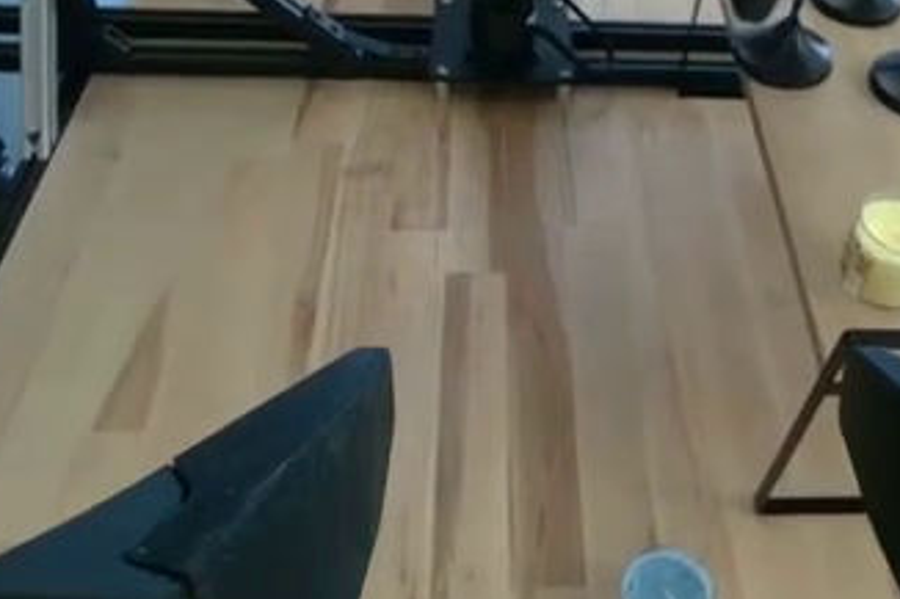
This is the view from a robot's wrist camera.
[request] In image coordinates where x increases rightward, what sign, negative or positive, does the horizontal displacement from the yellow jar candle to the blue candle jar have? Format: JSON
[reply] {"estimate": "negative"}
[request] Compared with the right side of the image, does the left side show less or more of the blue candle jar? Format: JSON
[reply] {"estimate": "less"}
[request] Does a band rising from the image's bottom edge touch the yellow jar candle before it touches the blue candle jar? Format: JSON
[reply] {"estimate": "no"}
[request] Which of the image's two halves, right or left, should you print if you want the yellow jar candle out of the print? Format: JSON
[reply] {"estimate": "left"}
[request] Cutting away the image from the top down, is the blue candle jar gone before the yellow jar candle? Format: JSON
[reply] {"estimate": "no"}
